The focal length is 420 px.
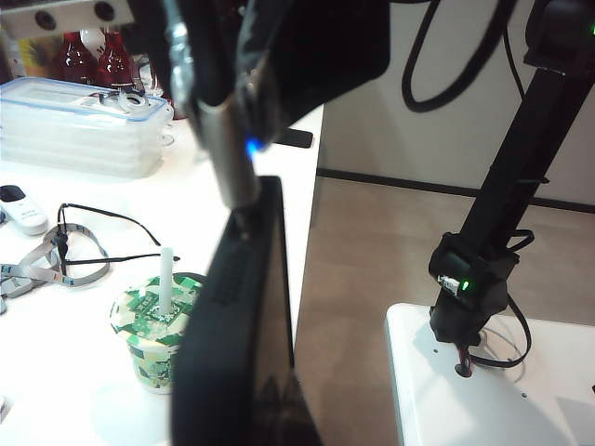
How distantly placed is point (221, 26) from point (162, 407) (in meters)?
0.429

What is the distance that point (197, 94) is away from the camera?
0.066 metres

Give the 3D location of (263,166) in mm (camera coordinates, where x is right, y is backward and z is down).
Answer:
(-88, -881, -120)

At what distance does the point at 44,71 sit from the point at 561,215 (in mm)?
2671

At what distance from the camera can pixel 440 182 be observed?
2512mm

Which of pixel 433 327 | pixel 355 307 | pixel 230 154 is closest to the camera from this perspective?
pixel 230 154

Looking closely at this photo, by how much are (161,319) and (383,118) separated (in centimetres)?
211.8

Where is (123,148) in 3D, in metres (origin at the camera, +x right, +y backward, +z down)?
(-0.317, -0.736, -0.132)

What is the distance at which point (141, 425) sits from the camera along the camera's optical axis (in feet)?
1.307

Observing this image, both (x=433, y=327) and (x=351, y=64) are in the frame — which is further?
(x=433, y=327)

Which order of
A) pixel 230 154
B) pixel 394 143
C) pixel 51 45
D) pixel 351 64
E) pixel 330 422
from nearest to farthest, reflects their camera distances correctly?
pixel 230 154, pixel 351 64, pixel 51 45, pixel 330 422, pixel 394 143

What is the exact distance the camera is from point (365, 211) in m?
2.274

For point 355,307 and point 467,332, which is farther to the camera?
point 355,307

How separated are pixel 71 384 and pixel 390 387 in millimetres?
1129

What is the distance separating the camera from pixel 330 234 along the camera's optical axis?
2.048m

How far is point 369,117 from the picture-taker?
232.2 cm

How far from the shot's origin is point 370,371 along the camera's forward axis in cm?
140.6

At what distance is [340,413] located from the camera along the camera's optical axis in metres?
1.266

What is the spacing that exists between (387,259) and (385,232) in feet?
0.742

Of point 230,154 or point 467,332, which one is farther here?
point 467,332

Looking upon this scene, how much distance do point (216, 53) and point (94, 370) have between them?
46.3 centimetres

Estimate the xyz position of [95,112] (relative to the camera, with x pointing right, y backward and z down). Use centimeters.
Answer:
(-35.3, -71.2, -18.7)

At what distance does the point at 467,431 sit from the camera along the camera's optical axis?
44.7 cm
